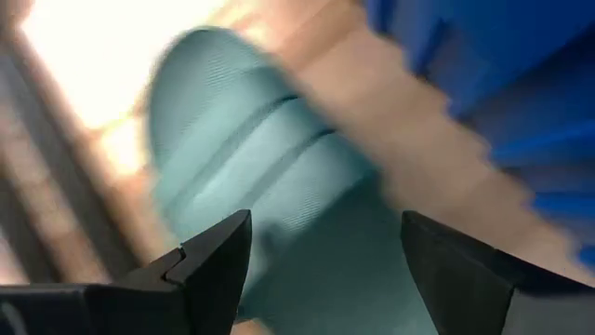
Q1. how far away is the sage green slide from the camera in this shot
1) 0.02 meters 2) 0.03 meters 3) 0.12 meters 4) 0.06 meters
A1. 3

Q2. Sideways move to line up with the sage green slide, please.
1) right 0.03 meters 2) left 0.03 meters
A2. 2

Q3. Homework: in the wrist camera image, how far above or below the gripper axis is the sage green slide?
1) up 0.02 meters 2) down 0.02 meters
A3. 1

